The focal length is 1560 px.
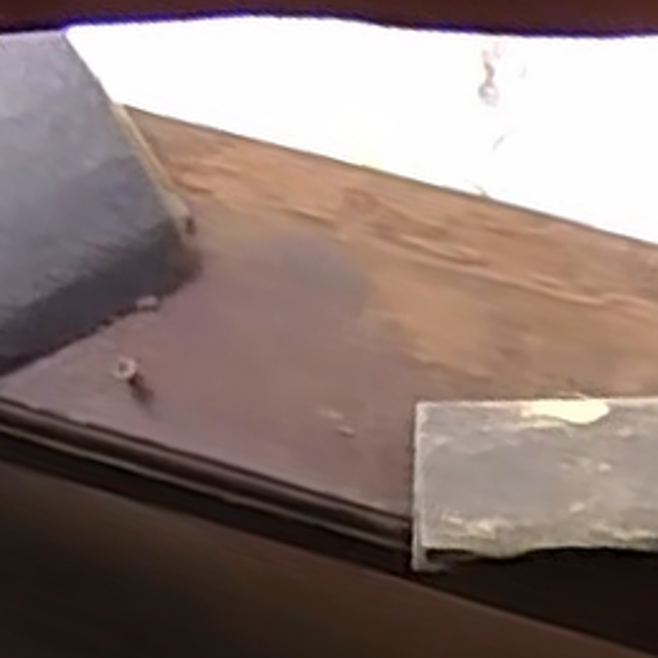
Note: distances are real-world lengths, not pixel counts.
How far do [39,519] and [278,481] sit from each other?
0.443 meters

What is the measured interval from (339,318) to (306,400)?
0.031 meters

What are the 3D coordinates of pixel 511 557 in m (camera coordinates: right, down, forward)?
(0.055, 0.068, 0.461)

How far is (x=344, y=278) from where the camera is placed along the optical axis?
0.527 meters

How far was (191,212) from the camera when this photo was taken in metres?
0.542

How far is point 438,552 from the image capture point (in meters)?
0.465

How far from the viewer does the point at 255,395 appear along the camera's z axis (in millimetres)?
511

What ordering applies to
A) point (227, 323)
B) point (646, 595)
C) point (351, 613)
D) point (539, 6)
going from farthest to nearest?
point (351, 613) > point (227, 323) > point (646, 595) > point (539, 6)

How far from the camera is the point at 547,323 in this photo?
0.512 meters

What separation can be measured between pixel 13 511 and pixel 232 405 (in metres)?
0.442

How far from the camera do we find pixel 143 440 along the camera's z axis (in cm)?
51.3

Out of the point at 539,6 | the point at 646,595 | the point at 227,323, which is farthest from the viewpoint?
the point at 227,323

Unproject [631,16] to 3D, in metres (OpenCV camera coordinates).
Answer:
(0.048, -0.049, 0.251)

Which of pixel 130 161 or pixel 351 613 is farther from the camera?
pixel 351 613

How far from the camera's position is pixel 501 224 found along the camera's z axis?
0.539 meters

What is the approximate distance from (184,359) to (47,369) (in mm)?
46

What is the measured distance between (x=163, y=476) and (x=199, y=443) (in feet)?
0.054

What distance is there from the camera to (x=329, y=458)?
19.71 inches

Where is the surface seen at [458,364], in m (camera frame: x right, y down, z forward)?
(0.042, 0.012, 0.507)

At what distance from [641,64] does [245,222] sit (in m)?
1.148

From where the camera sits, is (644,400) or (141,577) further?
(141,577)

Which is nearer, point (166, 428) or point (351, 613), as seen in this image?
point (166, 428)

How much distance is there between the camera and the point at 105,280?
52.4 cm
